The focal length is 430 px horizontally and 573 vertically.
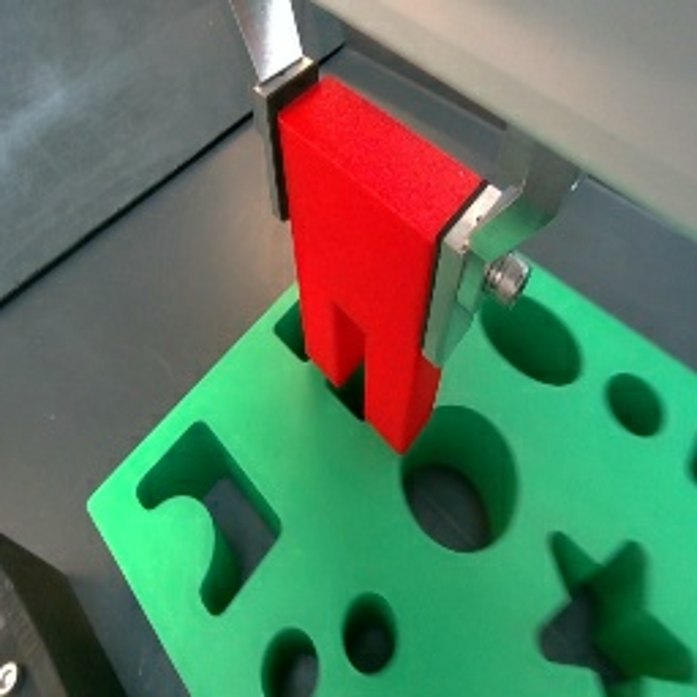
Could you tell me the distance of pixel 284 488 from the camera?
191 millimetres

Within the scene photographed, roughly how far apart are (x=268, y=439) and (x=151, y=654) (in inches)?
3.89

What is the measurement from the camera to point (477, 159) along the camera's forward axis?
36.8 cm

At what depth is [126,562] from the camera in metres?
0.18

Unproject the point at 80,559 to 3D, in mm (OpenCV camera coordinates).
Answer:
(-142, 87, 230)

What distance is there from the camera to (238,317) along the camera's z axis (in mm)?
303

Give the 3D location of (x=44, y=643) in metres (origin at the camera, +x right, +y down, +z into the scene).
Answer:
(-0.112, 0.084, 0.160)

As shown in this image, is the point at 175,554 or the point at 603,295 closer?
the point at 175,554

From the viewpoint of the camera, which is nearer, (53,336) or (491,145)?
(53,336)

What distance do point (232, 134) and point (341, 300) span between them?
29.9cm

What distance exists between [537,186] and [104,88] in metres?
0.38

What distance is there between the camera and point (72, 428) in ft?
0.88

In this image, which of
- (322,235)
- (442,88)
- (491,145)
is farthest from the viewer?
(442,88)

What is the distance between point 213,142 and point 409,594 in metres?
0.35

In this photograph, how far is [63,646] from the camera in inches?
6.81

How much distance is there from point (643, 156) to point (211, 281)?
296 mm

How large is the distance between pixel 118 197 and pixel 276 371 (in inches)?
9.14

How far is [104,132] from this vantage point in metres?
0.35

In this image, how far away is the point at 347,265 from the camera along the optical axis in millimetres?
148

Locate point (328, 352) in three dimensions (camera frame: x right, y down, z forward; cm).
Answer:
(-0.6, 0.1, 19.5)

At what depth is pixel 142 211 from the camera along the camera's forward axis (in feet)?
1.19

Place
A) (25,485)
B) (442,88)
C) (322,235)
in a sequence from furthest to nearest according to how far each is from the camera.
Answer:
(442,88), (25,485), (322,235)

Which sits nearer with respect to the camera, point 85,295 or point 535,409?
point 535,409
